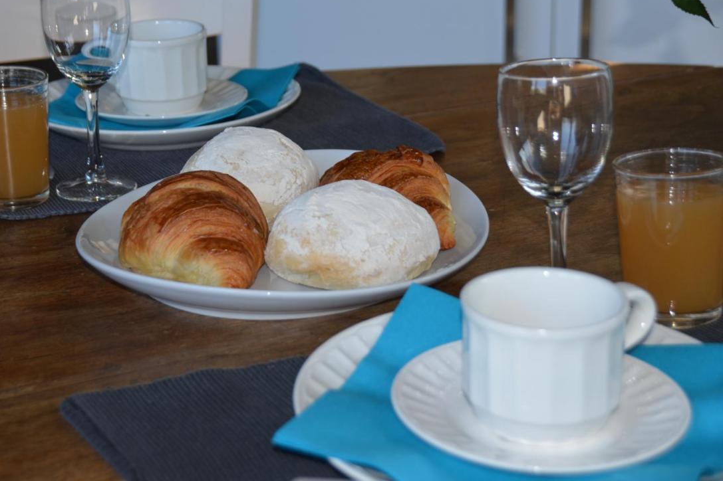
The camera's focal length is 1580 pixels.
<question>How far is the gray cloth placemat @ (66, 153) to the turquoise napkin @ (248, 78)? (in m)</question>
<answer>It's about 0.205 m.</answer>
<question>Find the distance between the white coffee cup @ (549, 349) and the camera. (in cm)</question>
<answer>Its depth is about 75.1 cm.</answer>
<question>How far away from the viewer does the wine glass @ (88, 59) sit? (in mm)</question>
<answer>Depth: 1141 mm.</answer>
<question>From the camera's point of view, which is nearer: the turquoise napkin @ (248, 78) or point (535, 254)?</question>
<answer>Point (535, 254) sits closer.</answer>
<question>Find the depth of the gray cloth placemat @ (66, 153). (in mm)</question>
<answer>It's 1245 mm away.</answer>
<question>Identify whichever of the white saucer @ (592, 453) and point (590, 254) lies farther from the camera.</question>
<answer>Point (590, 254) is the farther one.</answer>
